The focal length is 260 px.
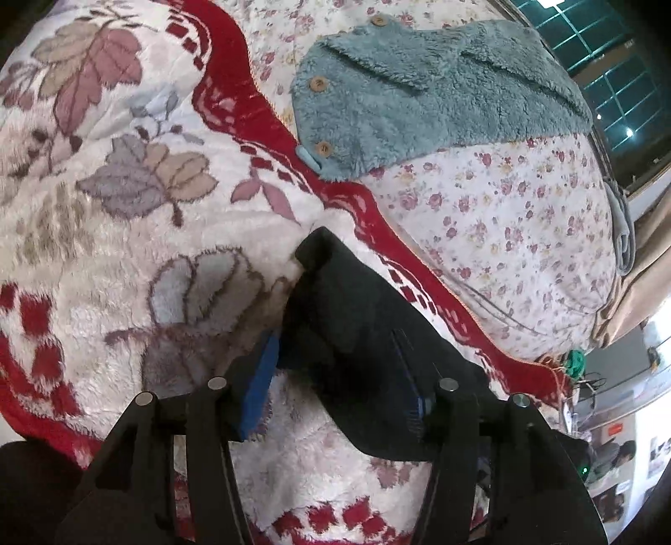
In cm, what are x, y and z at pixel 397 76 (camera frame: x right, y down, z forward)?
(10.4, -31.8, 31.5)

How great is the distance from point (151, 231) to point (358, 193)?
0.295 m

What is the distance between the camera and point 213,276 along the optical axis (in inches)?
6.65

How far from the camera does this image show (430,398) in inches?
2.76

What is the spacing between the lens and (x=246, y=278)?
0.599 feet

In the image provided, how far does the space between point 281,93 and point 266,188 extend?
0.758ft

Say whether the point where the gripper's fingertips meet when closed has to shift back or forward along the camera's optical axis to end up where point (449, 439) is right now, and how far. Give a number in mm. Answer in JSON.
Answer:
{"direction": "back", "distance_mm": 78}

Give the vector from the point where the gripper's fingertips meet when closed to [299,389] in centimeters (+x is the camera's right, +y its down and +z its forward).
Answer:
(-2.3, 4.5, 3.6)

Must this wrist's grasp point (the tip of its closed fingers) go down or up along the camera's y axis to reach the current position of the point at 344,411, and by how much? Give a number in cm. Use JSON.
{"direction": "down", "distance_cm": 5.4}

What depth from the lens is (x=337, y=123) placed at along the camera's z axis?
1.159 ft

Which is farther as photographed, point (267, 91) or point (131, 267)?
point (267, 91)

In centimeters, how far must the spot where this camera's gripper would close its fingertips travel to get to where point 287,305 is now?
6.3

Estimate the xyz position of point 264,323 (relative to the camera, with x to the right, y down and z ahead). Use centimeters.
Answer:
(-4.7, 3.4, 17.1)

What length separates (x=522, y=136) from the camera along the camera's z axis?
34.7 cm

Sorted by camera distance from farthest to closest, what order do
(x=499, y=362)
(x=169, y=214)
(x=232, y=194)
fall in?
(x=499, y=362) > (x=232, y=194) > (x=169, y=214)

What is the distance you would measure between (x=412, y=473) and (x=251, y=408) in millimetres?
212

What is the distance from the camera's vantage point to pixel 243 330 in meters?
0.161

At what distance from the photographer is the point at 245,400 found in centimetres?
7.3

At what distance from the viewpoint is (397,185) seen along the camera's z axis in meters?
0.408

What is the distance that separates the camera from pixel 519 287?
486mm

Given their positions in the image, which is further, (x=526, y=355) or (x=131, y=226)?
(x=526, y=355)

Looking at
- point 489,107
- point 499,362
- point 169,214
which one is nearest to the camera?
point 169,214

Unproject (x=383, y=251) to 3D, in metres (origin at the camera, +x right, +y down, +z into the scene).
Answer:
(0.073, -0.033, 0.363)

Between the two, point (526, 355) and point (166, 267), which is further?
point (526, 355)

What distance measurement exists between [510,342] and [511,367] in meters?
0.078

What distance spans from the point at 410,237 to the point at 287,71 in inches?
14.40

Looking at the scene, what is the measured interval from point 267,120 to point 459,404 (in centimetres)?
42.0
